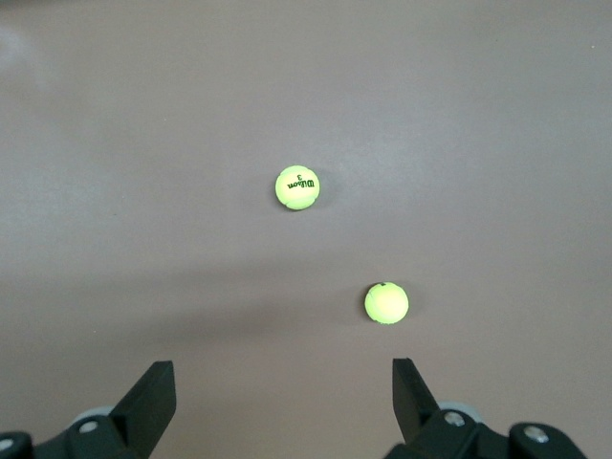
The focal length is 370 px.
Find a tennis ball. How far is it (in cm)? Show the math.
Pixel: (296, 182)
Opposite edges: (297, 165), (297, 209)
Size in pixels = 209 - 165 = 44 px
Physical size: about 6.7 cm
Depth = focal length * physical size / size in pixels = 370 * 6.7 / 44 = 56.3 cm
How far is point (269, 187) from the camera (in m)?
0.616
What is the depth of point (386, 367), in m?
0.642
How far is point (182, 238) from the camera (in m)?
0.620
